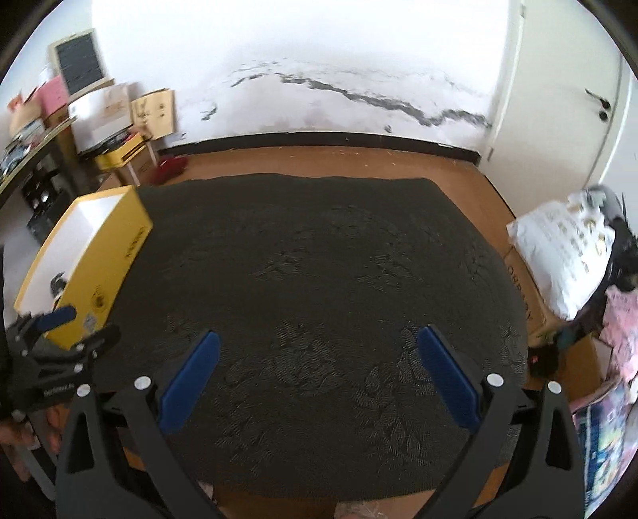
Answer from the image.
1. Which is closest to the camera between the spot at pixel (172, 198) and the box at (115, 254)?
the box at (115, 254)
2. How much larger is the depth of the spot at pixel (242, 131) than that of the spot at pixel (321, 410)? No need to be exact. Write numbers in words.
one hundred twenty-one centimetres
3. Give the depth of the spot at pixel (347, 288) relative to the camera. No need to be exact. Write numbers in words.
thirty-four centimetres
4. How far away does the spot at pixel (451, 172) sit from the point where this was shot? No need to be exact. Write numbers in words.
one hundred forty-one centimetres
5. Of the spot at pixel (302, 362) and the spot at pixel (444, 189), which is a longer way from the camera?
the spot at pixel (444, 189)
